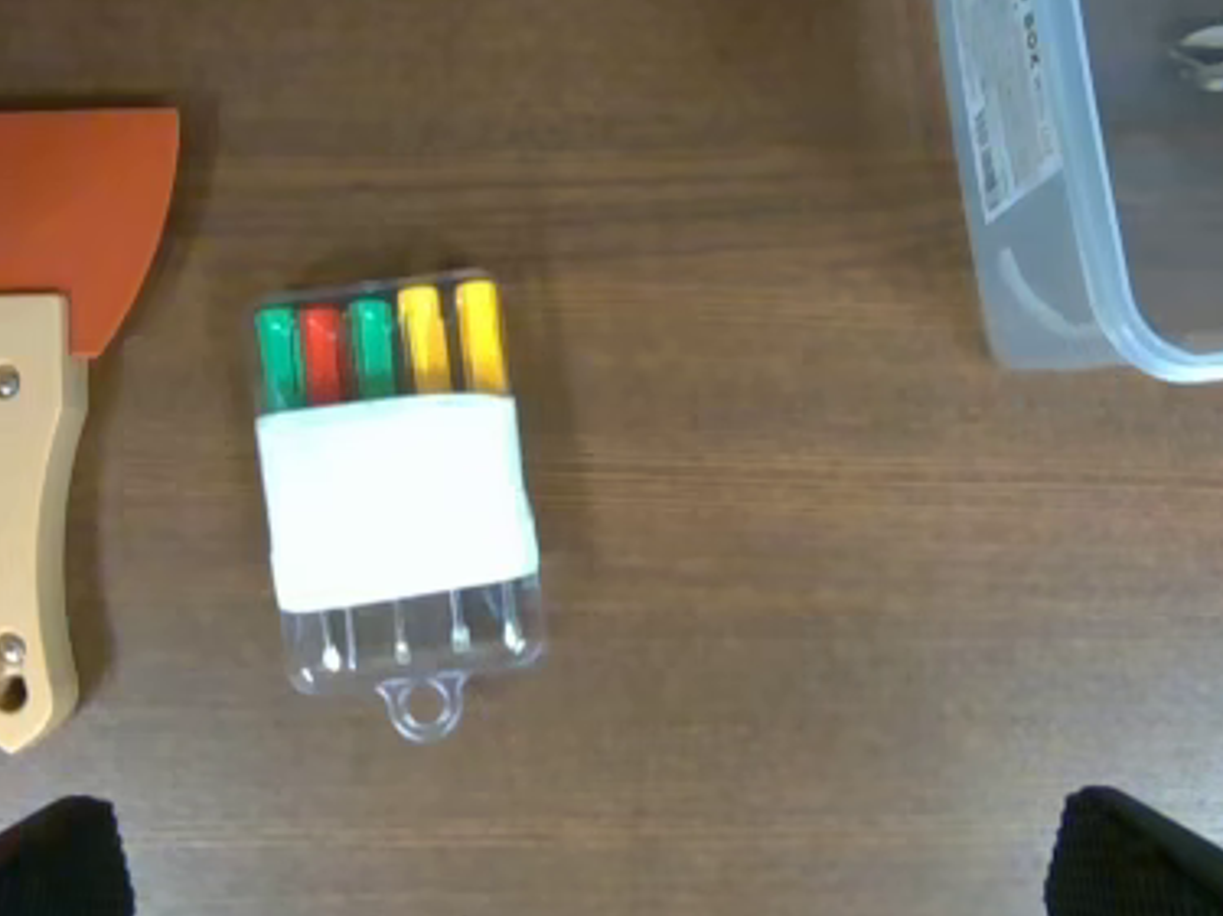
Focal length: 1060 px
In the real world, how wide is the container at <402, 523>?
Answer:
About 6.9 cm across.
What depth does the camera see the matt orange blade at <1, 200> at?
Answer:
Roughly 29.9 cm from the viewpoint.
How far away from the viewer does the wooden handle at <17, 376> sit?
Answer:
Maybe 29.7 cm.
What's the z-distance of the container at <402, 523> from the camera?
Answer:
28.2 cm from the camera.
